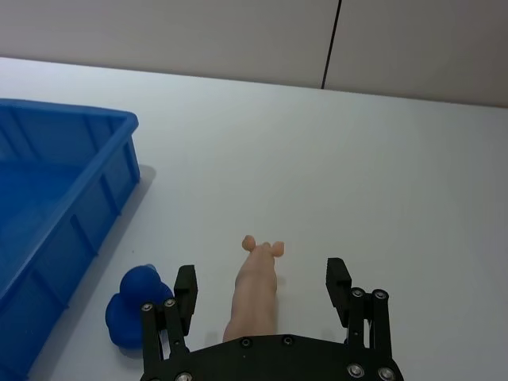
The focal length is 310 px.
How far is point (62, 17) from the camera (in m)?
0.485
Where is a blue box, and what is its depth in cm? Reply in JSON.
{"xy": [69, 168], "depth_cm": 33.8}
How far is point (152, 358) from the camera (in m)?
0.125
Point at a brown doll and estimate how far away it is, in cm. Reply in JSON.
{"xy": [255, 301], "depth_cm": 18.7}
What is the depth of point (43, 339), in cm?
20.7
